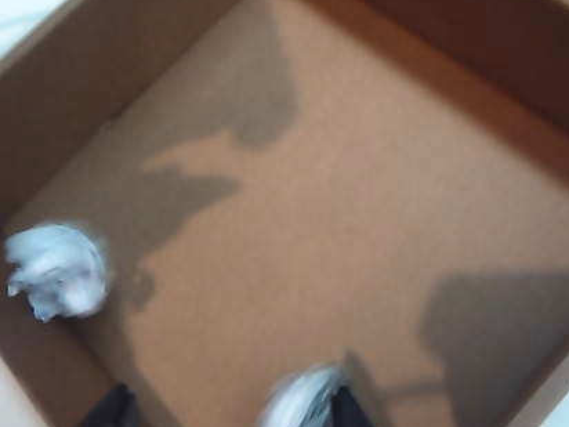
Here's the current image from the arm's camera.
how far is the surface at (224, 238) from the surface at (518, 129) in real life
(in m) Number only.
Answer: 0.122
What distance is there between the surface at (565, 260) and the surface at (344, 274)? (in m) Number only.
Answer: 0.077
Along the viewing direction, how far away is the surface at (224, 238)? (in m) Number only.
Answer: 0.253
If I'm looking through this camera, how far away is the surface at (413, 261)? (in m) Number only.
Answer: 0.231
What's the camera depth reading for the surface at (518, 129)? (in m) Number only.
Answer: 0.237
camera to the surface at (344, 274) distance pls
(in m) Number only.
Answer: 0.236
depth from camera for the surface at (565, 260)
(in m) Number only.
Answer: 0.218
